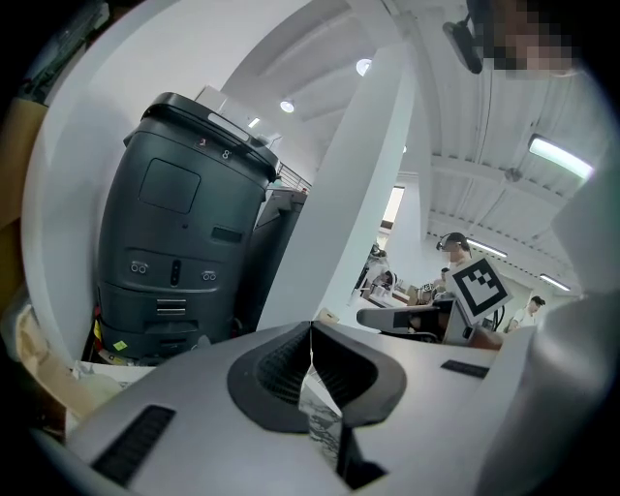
[request] From this vantage point, how far off is the dark grey bin-like machine at 185,242 (cm)? Tell me briefly.
[reply] Its depth is about 36.8cm.
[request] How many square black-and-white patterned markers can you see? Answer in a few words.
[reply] Just one
[request] what depth is pixel 326,299 at
Use cm. Tell me briefly.
[reply] It's 43.1cm away.
[request] what depth is pixel 316,217 at
Use cm. Tell me briefly.
[reply] The depth is 49.8cm.
[request] Is pixel 199,321 nearer than 25cm to the camera or not? Return a boolean.
[reply] False
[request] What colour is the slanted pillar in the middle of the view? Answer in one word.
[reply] White
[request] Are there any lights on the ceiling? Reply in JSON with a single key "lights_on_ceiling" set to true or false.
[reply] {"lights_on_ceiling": true}
